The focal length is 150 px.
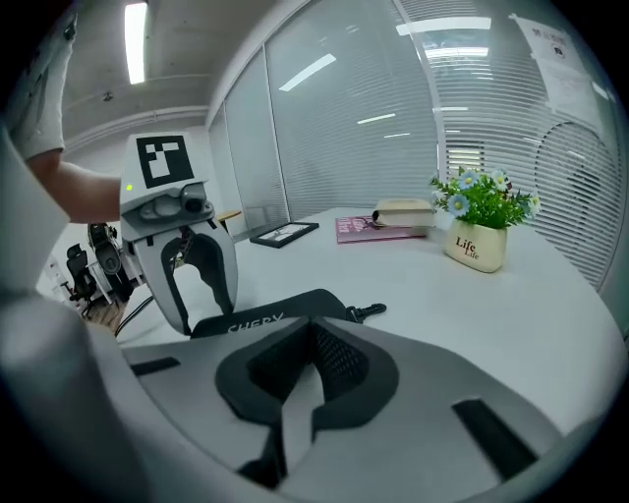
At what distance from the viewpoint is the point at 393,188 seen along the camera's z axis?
64.0 cm

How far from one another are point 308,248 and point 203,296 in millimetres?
257

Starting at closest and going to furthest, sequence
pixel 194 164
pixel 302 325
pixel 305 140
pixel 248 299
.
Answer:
pixel 302 325
pixel 248 299
pixel 305 140
pixel 194 164

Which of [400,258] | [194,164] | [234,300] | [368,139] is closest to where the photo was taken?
[234,300]

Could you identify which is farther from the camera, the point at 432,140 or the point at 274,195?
the point at 274,195

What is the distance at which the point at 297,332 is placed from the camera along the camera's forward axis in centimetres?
8.4

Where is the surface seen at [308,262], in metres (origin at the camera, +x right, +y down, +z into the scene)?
(-0.012, 0.033, 0.308)

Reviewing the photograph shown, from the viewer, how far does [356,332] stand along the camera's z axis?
0.273 ft

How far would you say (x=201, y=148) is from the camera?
7.296 ft

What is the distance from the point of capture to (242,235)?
235.1 centimetres

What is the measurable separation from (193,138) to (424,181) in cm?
379.1

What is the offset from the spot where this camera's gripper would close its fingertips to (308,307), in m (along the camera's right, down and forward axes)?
(0.001, 0.003, 0.025)

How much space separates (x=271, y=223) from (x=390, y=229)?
139.3 centimetres

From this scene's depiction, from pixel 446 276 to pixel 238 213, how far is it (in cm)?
188.7

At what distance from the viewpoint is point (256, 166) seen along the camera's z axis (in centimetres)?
137.7

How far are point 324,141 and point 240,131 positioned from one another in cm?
129.2

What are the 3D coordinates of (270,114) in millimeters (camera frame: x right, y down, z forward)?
(-355, -1092, 950)

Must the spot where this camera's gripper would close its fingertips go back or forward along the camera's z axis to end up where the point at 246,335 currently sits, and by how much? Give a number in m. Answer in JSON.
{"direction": "back", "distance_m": 0.037}

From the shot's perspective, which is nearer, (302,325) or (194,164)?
(302,325)

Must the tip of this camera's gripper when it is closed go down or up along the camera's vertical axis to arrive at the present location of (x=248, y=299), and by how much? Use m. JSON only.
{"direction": "down", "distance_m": 0.031}

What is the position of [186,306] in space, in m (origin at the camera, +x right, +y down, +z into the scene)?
(-0.232, 0.107, 0.209)

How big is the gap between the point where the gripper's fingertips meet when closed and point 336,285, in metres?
0.129

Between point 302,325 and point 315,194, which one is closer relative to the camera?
point 302,325

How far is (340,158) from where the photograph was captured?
0.763 m

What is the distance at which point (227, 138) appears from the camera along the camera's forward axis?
1.621 metres

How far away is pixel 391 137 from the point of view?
54.1cm

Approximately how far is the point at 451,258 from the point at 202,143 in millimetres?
3831
